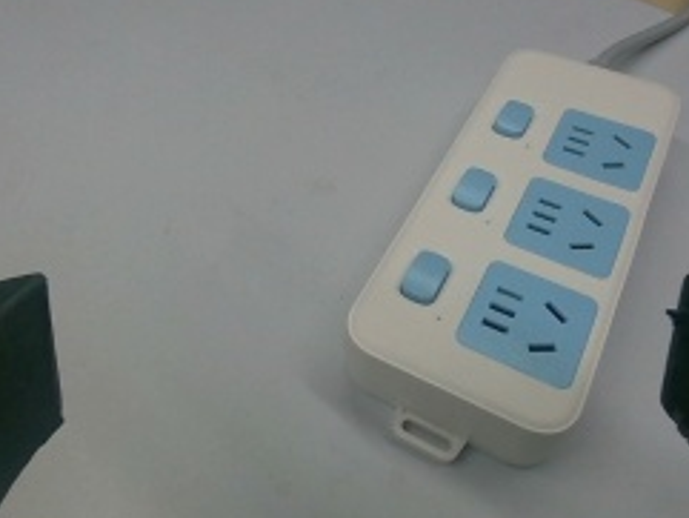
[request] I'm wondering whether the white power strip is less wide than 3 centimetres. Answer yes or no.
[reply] no
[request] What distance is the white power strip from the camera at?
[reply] Somewhere near 18.5 centimetres.
